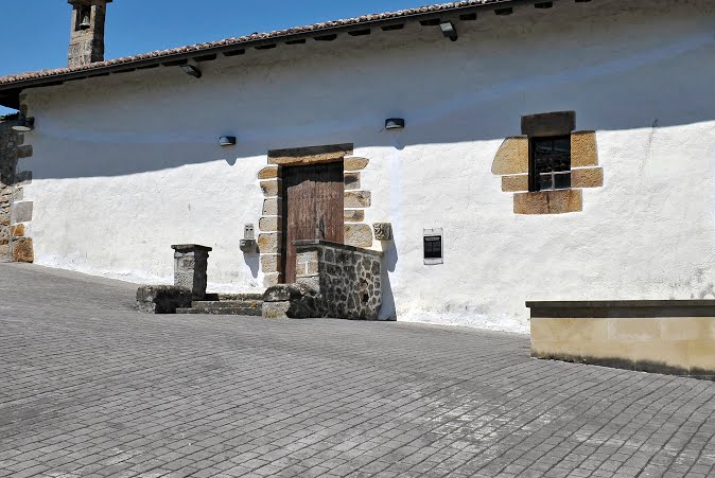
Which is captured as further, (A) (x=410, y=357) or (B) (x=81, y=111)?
(B) (x=81, y=111)

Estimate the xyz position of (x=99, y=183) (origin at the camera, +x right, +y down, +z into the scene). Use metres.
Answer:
(-4.52, -0.97, 15.12)

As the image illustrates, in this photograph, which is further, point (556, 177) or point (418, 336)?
point (556, 177)

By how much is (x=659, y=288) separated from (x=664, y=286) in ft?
0.23

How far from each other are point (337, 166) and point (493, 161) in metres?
2.52

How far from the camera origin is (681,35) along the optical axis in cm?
1105

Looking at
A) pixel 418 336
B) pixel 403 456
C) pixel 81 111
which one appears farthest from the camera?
pixel 81 111

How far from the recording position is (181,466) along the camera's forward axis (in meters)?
4.39

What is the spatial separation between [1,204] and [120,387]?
38.3ft

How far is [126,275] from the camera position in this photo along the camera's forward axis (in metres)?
14.6

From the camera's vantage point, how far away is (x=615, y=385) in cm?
675

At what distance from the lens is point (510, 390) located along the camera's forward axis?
6.28 meters

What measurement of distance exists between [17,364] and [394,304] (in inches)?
275

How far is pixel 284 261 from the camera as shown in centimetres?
1336

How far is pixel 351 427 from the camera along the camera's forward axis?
5.12 meters

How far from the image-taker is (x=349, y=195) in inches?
508

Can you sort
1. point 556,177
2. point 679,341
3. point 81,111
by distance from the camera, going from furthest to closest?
point 81,111
point 556,177
point 679,341

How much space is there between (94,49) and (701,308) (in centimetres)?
1367

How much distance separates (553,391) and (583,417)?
2.32 ft

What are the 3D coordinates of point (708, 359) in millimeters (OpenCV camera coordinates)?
(2976, 1026, 7271)

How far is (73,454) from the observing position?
14.8 feet

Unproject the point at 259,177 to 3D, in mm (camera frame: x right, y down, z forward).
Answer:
(-1547, -973, 13574)

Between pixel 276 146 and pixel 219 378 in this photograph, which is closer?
pixel 219 378
